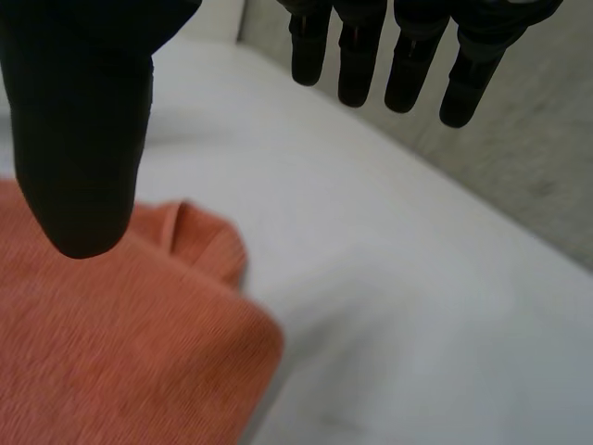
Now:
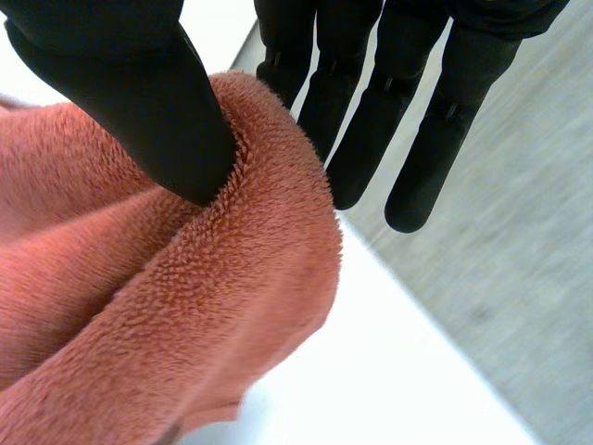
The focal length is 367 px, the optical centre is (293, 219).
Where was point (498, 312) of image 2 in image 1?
[561, 182]
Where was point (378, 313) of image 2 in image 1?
[436, 210]
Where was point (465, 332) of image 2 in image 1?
[529, 210]
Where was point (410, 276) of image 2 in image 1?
[463, 171]
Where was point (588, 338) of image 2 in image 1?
out of view
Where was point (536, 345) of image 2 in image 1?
out of view
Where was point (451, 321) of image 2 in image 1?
[513, 203]
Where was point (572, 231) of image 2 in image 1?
out of view
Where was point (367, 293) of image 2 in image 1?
[421, 195]
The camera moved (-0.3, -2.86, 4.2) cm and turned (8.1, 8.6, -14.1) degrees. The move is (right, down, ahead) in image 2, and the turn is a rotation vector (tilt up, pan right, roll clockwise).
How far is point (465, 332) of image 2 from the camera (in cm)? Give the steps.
In image 1: (529, 210)
Lens distortion: small
Without the rotation = (529, 210) rotated by (-8.1, -8.6, 14.1) degrees = (450, 308)
Disparity in y = 308 - 332 = -24 px
Pixels from centre = 308 - 219 = 89 px
Depth = (focal length * move down - pixels from centre * move ahead) / disparity = (367 * (-2.86) - 89 * 4.2) / (-24) = (-1049.62 - 373.8) / (-24) = -1423.42 / (-24) = 59.3 cm
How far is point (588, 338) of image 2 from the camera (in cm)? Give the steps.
In image 1: out of view, so can't triangulate
Estimated depth ~ 49.2 cm
